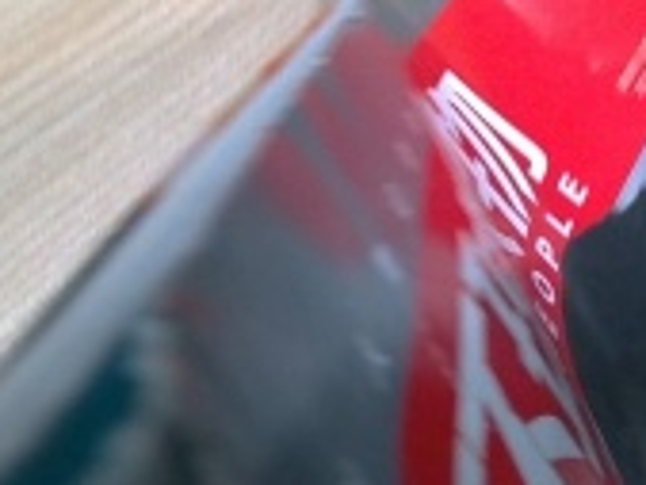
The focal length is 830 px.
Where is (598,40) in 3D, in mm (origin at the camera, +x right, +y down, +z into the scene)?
(56, -42, 162)

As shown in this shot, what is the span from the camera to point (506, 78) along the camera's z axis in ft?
0.508

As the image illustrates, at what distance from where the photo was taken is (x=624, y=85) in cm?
15.9

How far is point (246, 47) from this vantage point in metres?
0.158

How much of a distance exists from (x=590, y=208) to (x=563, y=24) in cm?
4.0

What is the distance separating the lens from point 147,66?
0.506 ft

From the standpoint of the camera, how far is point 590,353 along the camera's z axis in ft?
0.455

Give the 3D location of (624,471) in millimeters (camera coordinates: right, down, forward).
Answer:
(50, 38, 131)

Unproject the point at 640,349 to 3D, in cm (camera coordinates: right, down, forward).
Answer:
(5.7, 1.9, 14.2)

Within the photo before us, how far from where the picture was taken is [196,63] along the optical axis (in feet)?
0.511

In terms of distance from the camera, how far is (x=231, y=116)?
0.152 meters

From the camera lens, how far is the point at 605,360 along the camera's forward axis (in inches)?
5.46

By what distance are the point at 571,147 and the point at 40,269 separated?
0.095 meters

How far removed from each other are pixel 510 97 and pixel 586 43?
0.077ft

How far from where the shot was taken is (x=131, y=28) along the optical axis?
0.156m
